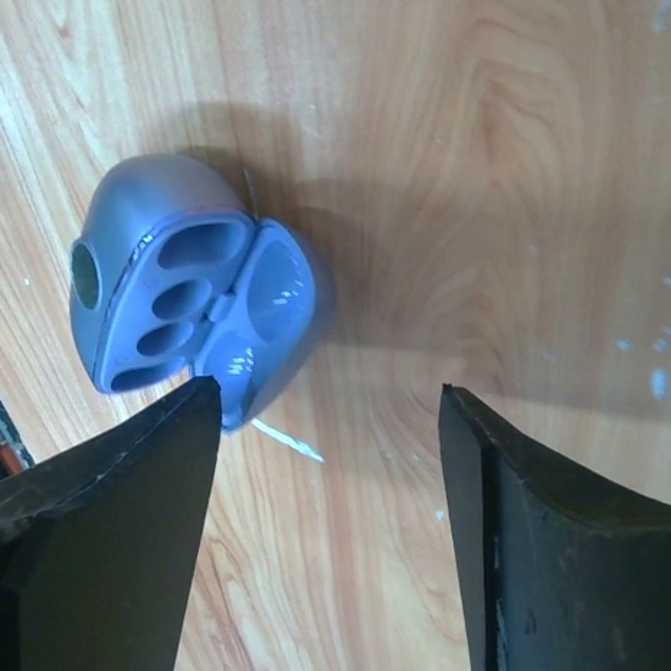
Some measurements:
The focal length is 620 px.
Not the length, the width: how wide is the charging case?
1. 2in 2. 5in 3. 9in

1. 2in

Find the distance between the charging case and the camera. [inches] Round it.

5in.

